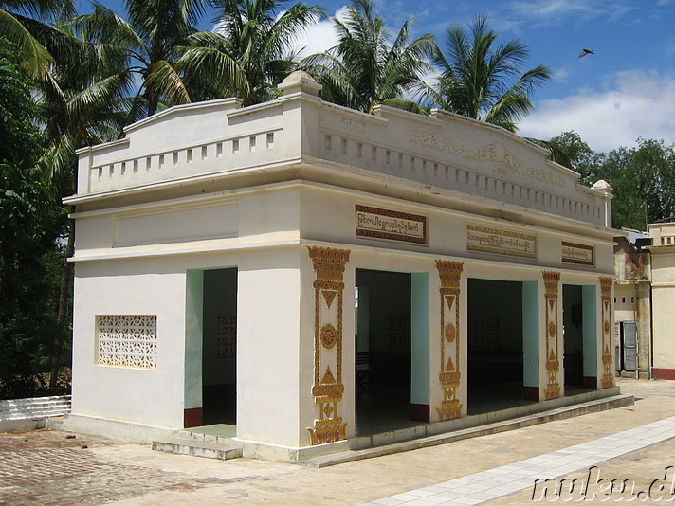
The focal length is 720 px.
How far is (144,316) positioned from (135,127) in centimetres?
289

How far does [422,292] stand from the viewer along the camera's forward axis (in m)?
11.0

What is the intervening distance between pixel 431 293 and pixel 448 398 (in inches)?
66.6

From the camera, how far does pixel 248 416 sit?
918cm

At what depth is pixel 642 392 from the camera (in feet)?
60.2

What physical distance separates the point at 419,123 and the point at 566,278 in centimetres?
588

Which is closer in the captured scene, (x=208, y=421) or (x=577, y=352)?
(x=208, y=421)

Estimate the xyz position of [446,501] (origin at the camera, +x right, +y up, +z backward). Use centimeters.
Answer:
(108, -247, -719)

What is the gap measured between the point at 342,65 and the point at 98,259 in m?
11.8

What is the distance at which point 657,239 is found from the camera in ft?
71.0

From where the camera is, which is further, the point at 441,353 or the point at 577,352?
the point at 577,352

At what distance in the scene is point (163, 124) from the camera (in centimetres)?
1062

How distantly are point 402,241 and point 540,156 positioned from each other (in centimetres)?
531

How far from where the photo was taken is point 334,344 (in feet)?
30.4

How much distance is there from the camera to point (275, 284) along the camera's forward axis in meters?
9.05

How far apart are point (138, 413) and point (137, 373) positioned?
1.89 feet

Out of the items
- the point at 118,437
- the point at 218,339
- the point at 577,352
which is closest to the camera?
the point at 118,437

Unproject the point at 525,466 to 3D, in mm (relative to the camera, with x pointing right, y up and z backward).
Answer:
(2355, -2676, -9084)

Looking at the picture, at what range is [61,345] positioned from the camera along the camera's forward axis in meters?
13.2

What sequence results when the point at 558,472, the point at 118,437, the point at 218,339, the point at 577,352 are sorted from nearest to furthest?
the point at 558,472 < the point at 118,437 < the point at 218,339 < the point at 577,352

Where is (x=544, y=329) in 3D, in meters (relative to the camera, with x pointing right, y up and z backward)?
(3.99, -1.47, -13.99)

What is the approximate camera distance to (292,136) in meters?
9.02

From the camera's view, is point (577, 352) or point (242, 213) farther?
point (577, 352)
